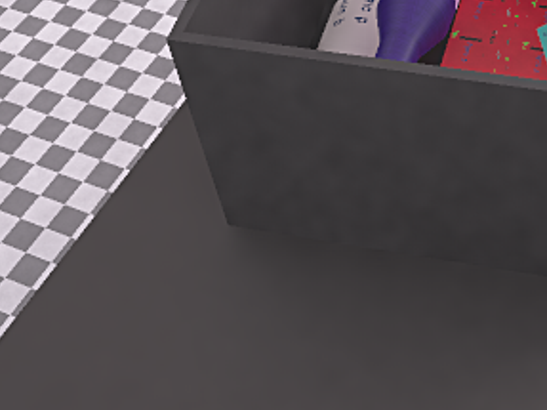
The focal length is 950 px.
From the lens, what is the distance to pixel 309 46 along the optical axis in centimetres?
92.9

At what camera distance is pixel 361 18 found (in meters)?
0.821

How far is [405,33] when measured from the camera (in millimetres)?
703

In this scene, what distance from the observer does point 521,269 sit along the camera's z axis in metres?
0.749

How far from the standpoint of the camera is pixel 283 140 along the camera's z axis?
27.63 inches

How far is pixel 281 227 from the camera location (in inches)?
31.64

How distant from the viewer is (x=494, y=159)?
64.5 cm

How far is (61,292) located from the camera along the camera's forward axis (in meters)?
0.813
